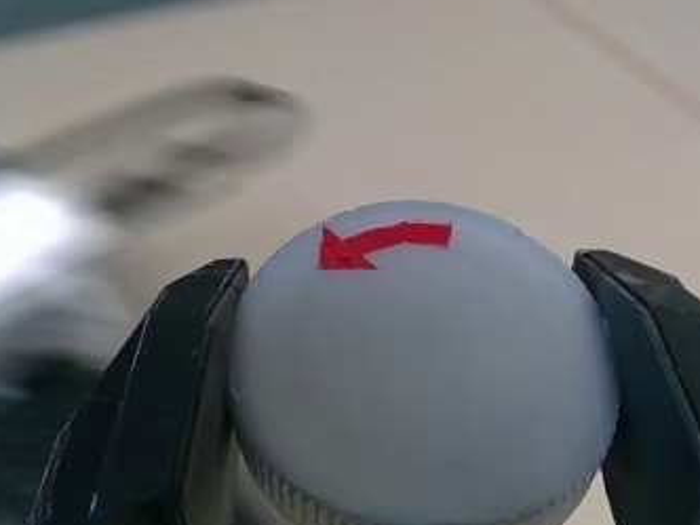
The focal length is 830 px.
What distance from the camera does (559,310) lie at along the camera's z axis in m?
0.114

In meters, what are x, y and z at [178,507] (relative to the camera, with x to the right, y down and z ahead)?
(-0.017, 0.024, 0.082)

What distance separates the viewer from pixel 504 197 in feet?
1.758

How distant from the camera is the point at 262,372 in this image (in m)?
0.106

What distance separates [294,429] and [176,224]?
428 mm

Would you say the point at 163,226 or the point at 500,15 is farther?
the point at 500,15

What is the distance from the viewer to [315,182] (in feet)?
1.795

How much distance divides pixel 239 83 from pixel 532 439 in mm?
566

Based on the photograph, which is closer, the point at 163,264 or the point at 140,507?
the point at 140,507

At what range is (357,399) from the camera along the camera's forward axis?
0.342 feet

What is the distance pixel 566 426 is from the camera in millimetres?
104

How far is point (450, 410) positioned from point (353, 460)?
14 mm

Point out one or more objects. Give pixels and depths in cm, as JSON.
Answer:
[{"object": "round grey cap", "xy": [424, 376], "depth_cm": 10.7}]

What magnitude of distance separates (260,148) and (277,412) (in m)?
0.483

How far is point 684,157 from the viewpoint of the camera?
1.860 feet

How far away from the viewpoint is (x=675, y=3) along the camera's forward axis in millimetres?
734

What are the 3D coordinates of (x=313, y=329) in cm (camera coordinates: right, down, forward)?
(-0.5, 0.9, 11.0)

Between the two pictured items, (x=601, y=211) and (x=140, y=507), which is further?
(x=601, y=211)
